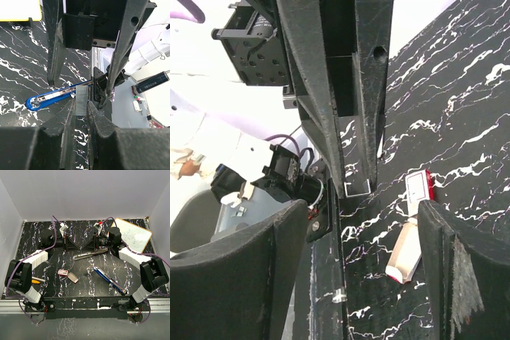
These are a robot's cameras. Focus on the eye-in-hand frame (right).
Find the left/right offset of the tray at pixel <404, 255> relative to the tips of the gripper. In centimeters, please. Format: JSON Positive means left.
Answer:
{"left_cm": -4.6}
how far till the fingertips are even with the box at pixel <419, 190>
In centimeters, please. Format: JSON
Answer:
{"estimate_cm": 15.4}
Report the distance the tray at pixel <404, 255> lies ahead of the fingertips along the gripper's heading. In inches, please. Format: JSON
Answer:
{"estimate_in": 2.9}
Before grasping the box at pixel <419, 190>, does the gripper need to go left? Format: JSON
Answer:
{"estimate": false}
